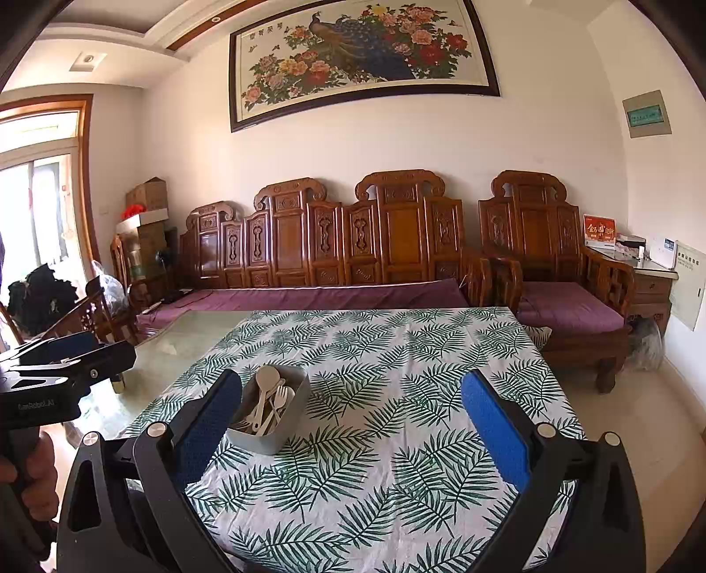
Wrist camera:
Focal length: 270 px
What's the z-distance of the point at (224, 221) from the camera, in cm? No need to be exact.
The depth is 176 cm.
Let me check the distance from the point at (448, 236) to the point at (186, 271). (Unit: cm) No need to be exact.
Somewhere around 193 cm.
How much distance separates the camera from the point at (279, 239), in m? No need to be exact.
About 1.67 m from the camera.
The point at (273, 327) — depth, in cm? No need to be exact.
Roughly 89 cm from the viewpoint.
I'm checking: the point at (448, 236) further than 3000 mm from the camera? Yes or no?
no
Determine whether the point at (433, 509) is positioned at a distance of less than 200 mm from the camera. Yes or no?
no
